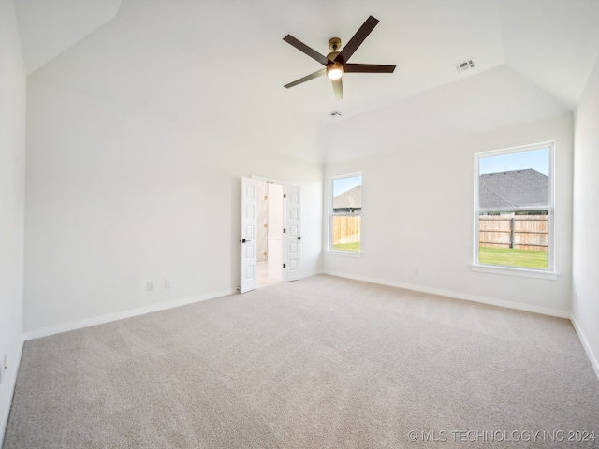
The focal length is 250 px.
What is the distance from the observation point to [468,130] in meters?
4.25

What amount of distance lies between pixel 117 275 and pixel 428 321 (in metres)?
4.20

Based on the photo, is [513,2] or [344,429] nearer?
[344,429]

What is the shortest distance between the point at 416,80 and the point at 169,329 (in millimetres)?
4724

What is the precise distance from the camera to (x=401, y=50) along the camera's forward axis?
9.92ft

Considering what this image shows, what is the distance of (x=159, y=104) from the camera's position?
3.56 m

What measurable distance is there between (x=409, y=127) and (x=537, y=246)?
109 inches

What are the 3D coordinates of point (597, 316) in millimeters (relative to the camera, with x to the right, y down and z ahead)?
(2656, 821, 2242)

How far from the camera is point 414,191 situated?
16.3 ft

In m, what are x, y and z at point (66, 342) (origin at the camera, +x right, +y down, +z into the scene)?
(-2.48, 1.26, 2.69)

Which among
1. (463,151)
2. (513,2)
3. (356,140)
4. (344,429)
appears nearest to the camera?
(344,429)

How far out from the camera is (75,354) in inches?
97.2

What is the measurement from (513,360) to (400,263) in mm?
2784

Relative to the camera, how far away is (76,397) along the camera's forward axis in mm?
1869

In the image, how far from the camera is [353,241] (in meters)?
6.18

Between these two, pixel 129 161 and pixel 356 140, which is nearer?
pixel 129 161

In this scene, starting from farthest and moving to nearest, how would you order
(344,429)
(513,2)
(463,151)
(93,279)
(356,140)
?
(356,140) → (463,151) → (93,279) → (513,2) → (344,429)

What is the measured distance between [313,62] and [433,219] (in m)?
3.41

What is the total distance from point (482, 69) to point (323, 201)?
3945 mm

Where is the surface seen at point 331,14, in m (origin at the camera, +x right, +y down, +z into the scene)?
(0.32, -2.11, 2.53)

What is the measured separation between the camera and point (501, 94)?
11.8 ft

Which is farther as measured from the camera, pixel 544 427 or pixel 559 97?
pixel 559 97

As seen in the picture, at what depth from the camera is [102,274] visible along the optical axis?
3230mm
